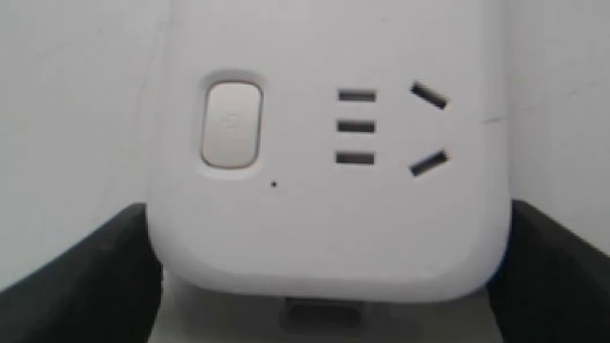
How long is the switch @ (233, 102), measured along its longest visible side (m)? close to 0.015m
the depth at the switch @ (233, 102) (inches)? Maybe 3.9in.
